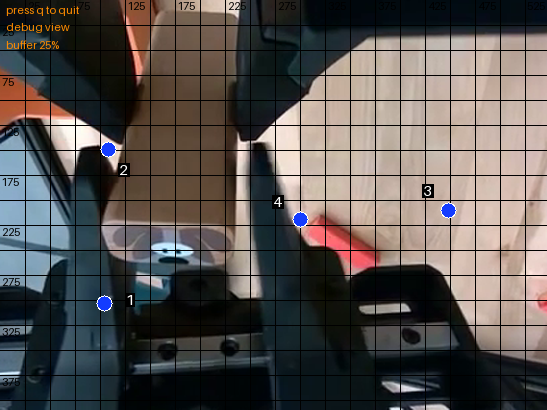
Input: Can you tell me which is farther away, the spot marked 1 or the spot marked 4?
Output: the spot marked 4
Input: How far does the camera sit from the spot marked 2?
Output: 18.3 in
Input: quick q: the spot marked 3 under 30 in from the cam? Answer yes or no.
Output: yes
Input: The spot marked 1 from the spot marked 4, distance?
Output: 13.8 in
